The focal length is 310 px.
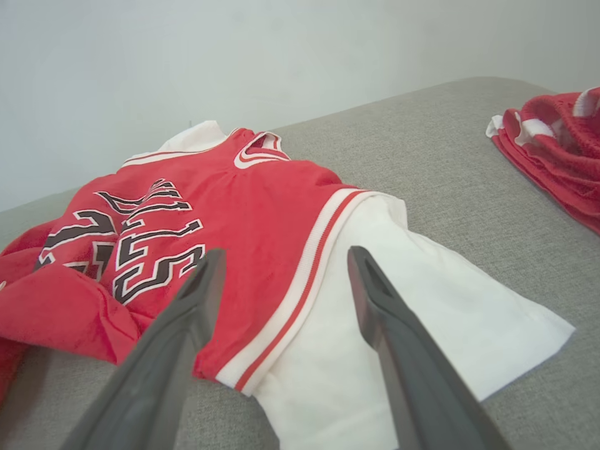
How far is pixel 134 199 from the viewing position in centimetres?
28.9

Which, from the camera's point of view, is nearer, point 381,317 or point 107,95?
point 381,317

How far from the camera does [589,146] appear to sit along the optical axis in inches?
7.33

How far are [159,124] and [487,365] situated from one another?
60.5cm

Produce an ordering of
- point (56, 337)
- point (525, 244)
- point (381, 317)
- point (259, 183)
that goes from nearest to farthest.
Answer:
point (381, 317), point (56, 337), point (525, 244), point (259, 183)

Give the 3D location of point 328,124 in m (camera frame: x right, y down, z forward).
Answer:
(0.034, -0.121, 0.375)

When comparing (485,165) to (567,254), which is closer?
(567,254)

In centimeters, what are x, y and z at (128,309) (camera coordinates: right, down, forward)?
(-10.4, 5.1, 17.8)

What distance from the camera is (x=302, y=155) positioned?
30.7 centimetres

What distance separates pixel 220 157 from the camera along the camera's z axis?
0.34 meters

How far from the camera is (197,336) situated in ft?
0.27

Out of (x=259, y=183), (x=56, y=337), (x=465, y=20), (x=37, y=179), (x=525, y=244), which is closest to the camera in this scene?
(x=56, y=337)

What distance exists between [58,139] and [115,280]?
1.742 feet

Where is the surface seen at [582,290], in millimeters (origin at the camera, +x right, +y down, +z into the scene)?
(138, 32, 143)

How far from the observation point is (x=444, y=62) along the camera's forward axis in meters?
0.55

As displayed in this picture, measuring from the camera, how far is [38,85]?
0.51 m

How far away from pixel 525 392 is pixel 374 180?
0.547 ft

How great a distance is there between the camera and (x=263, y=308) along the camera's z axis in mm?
164

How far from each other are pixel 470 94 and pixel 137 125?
0.54 m

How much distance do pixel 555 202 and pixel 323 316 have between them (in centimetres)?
16.2

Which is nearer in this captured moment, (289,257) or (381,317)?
(381,317)

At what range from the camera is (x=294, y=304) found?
164 mm

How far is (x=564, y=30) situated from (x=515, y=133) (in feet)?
1.66
